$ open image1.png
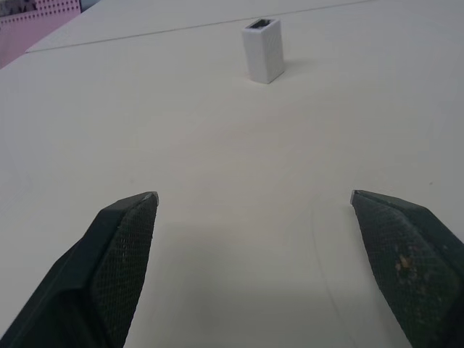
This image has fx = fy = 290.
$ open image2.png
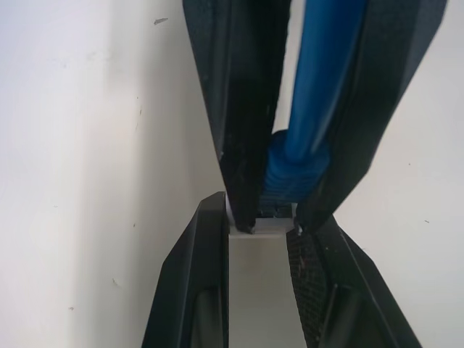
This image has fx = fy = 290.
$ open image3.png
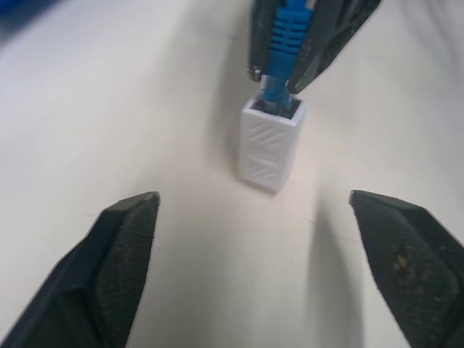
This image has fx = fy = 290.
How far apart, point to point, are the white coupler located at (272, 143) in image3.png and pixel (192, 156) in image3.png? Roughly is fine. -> Estimated: 4 cm.
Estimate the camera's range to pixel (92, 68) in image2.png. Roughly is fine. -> It's 13 cm away.
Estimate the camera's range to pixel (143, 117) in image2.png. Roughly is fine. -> It's about 13 cm away.
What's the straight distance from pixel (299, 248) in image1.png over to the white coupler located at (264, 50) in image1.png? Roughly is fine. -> About 14 cm.
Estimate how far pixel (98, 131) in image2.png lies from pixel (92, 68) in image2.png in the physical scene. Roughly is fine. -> ~3 cm
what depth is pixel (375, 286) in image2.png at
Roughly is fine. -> Depth: 6 cm.
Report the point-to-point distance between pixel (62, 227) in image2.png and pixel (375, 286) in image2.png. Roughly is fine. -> 11 cm or so.
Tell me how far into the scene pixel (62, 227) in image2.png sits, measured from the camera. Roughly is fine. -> 11 cm from the camera.
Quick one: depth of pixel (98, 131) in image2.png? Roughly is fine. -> Somewhere near 12 cm.
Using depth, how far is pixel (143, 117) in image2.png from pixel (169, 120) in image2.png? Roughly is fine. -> My estimate is 1 cm.
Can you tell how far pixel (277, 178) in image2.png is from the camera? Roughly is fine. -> Close to 6 cm.
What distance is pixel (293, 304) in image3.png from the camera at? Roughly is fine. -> 11 cm from the camera.
